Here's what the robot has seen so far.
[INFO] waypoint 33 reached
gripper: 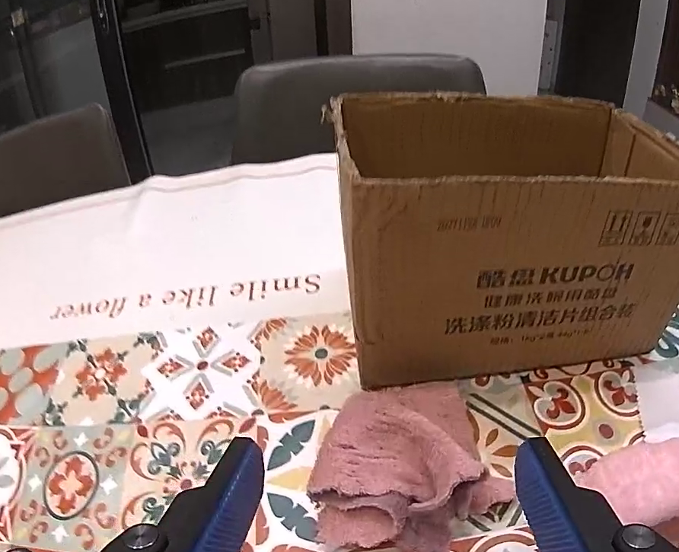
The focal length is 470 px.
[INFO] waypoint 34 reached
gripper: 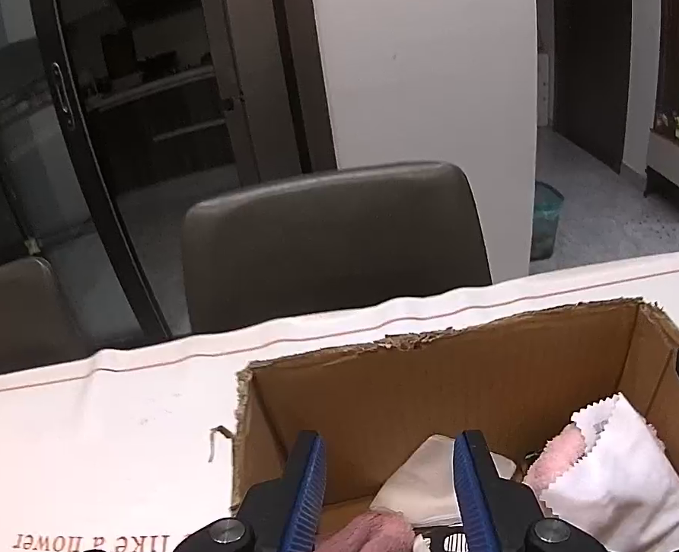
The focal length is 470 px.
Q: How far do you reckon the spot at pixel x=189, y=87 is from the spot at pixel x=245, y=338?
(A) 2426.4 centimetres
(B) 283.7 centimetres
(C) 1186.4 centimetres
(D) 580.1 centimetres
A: B
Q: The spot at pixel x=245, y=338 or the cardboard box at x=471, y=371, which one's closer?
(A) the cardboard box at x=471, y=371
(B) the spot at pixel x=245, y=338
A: A
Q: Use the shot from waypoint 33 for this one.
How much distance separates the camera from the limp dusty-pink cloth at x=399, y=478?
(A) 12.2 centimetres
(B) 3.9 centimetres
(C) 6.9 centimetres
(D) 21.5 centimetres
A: D
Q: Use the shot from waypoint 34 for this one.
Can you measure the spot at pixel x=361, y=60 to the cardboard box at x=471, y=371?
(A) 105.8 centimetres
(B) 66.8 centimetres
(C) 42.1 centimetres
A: A
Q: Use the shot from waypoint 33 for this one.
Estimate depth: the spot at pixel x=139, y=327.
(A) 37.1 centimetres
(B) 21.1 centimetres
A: A
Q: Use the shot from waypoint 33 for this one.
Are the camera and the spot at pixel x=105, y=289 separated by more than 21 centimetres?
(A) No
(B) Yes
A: B
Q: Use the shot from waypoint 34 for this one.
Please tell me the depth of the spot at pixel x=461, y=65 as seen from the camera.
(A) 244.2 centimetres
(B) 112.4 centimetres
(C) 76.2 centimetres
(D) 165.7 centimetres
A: B
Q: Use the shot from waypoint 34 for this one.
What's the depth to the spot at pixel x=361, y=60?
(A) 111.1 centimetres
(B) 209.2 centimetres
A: A
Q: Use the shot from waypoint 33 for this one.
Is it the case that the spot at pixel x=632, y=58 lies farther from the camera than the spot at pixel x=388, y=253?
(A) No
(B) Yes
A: B
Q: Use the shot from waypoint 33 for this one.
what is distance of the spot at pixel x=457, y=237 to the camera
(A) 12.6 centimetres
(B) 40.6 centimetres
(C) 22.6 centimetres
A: C
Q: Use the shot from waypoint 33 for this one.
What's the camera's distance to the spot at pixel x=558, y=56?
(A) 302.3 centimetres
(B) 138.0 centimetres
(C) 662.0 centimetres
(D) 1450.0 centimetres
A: A
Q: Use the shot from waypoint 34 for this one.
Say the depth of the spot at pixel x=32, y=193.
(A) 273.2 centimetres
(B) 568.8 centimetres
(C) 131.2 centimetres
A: C
